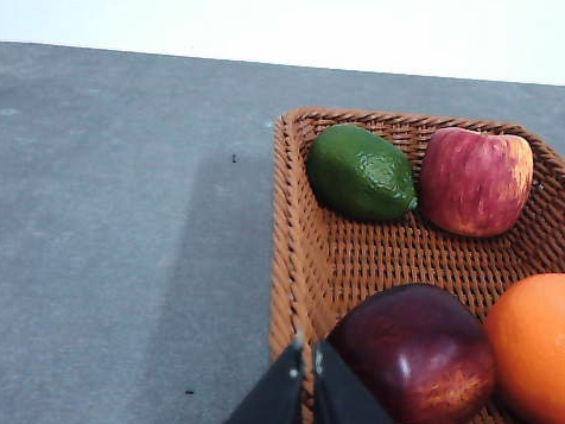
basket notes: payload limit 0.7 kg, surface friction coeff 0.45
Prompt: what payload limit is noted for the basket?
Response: The basket's payload limit is noted as 0.7 kg.

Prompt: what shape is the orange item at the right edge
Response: Round, like a ball

Prompt: please estimate depth for the spot at x=109, y=163
In inches, please.
Response: 18 inches

Prompt: Which has the larger depth value, the spot at x=195, y=413 or the spot at x=43, y=121?
Response: the spot at x=43, y=121

Prompt: What's farther from the viewpoint: the spot at x=341, y=82 or the spot at x=71, y=152?
Response: the spot at x=341, y=82

Prompt: Does the basket at x=336, y=266 sit beyond the 28 inches mark from the camera? (yes/no)
Response: no

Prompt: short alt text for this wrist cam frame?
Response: Wicker basket of fruit on a grey surface

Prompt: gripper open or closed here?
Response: The dark fingertips at the bottom edge look closed or nearly closed.

